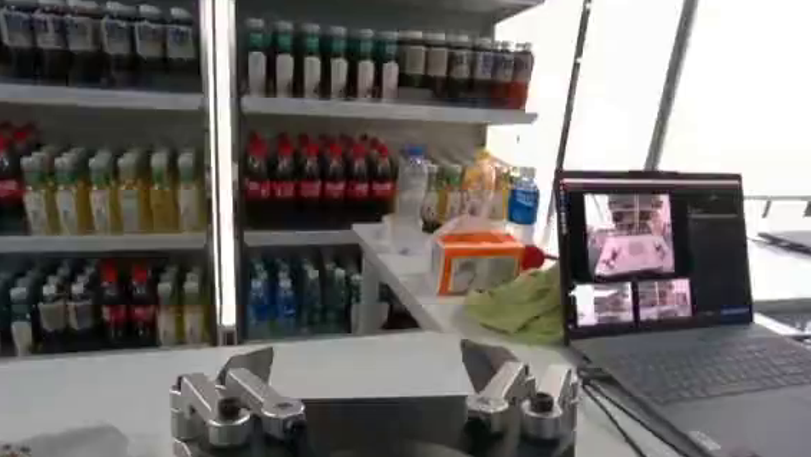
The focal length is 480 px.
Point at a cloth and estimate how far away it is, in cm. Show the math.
Position in the image: (517, 308)
Edges: (465, 310), (560, 304)
Span in pixels = sqrt((560 - 465)**2 + (310 - 304)**2) = 95 px
Actual span ~ 13.5 cm
Distance = focal length * actual span / span in pixels = 480 * 13.5 / 95 = 68.2 cm
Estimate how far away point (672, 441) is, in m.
0.484
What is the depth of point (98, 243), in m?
1.207
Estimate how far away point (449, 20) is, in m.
1.618
